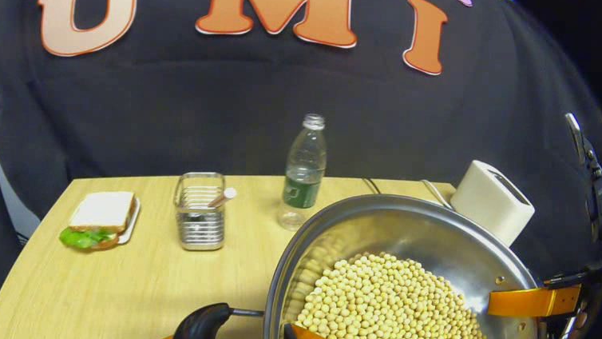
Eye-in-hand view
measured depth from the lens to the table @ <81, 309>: 190 millimetres
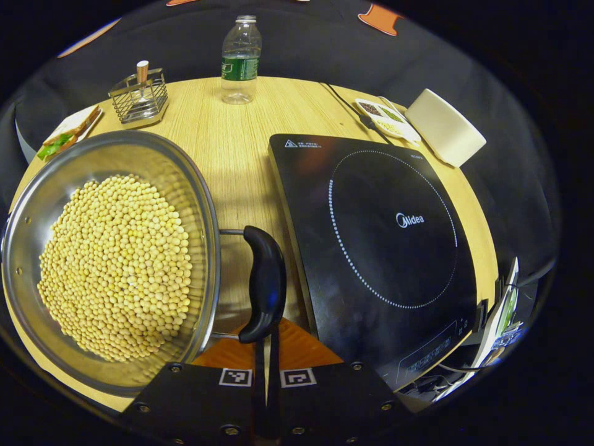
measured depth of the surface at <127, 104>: 161 millimetres
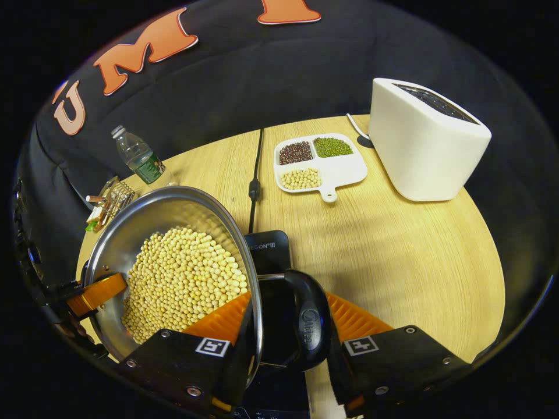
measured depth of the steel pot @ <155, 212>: 190 millimetres
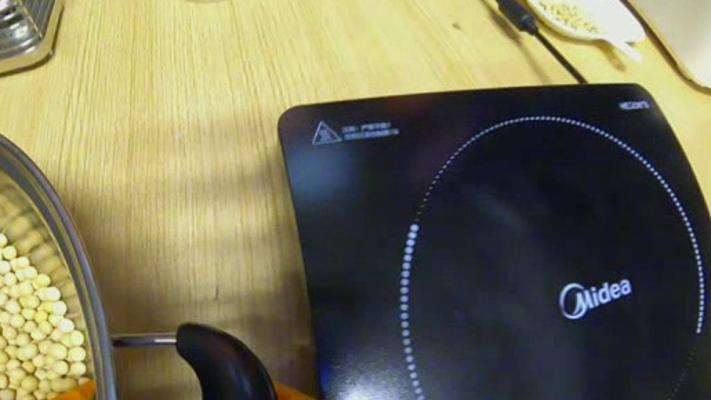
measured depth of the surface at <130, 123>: 204 millimetres
